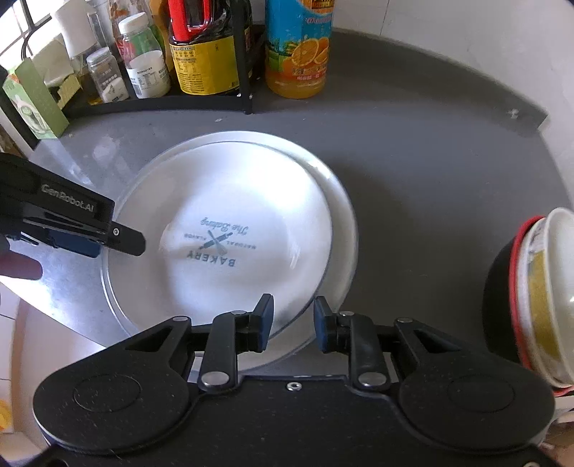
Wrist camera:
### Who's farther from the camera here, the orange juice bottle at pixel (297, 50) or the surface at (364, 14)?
the surface at (364, 14)

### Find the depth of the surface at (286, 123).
30.1 cm

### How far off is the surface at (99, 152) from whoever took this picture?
28.0 cm

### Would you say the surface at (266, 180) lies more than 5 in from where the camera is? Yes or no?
yes

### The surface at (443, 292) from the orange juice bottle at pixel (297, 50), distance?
30.3 cm

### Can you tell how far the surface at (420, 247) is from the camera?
24.4 cm

